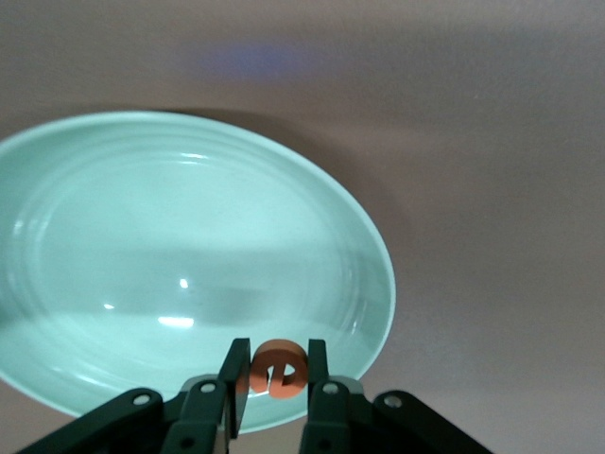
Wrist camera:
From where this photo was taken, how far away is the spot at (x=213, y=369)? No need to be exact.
22 cm

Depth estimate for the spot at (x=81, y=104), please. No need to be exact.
14 cm

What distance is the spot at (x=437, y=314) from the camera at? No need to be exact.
21 cm

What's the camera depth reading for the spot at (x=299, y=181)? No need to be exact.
15 cm

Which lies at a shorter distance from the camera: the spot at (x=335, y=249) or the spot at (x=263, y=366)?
The spot at (x=263, y=366)

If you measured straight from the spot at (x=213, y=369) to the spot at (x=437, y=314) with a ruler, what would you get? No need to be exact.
14 cm

